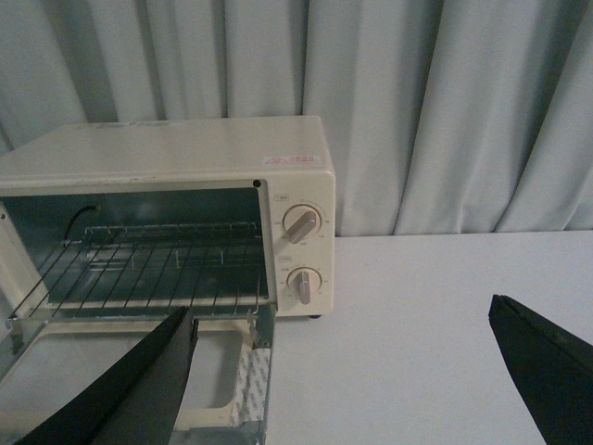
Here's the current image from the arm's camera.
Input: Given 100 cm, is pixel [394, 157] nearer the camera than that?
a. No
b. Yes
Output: b.
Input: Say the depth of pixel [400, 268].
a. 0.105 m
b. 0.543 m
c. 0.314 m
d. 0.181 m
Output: b.
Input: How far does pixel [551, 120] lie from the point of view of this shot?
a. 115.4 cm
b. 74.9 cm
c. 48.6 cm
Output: c.
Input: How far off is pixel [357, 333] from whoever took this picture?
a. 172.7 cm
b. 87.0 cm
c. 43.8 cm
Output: c.
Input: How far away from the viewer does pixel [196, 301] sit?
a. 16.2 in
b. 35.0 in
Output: a.
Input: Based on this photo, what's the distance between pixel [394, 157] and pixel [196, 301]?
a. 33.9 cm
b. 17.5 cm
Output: a.
